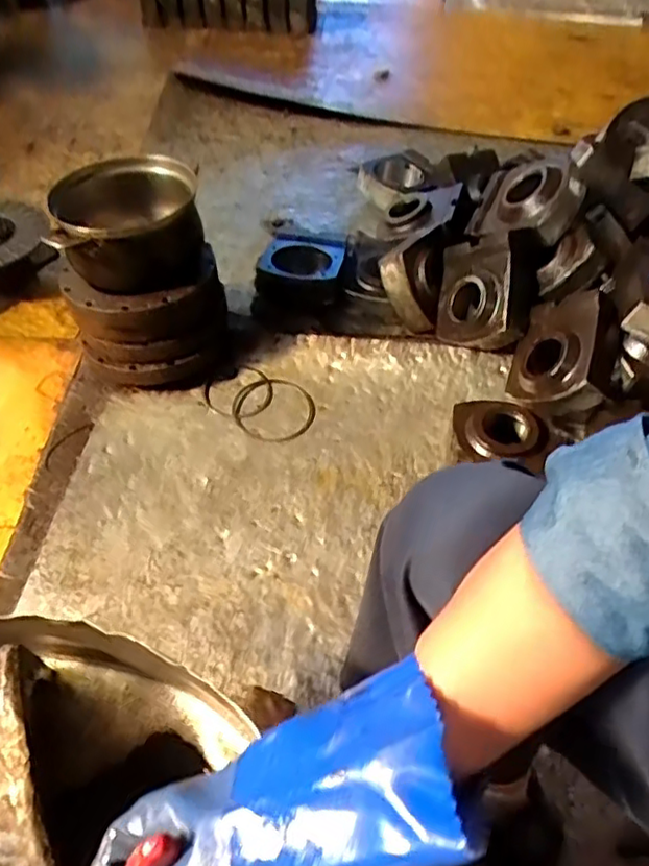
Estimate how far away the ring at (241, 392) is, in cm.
108.9
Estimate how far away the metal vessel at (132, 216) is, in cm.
103.9
